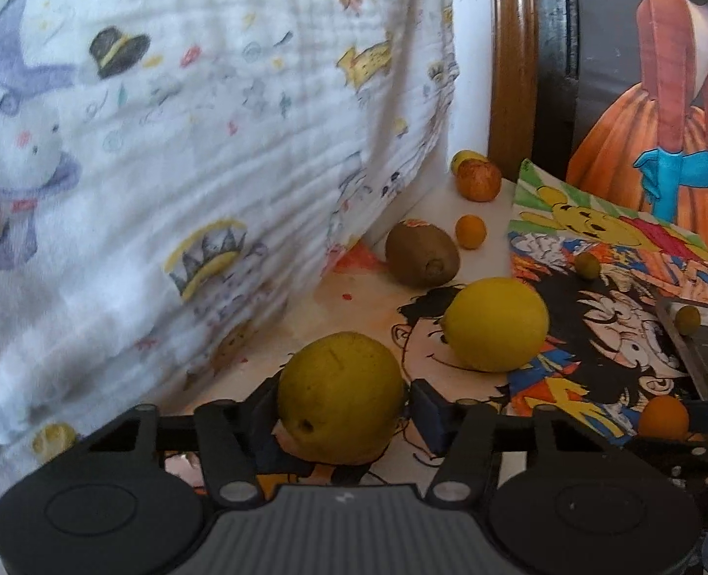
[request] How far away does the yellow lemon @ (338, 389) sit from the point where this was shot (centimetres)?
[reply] 11.9 centimetres
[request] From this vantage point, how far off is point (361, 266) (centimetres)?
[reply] 28.5 centimetres
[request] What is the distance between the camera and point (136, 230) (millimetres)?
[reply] 85 millimetres
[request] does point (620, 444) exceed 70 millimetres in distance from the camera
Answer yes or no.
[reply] yes
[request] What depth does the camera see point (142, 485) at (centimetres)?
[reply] 5.3 centimetres
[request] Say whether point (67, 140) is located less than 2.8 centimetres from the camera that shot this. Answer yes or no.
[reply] no
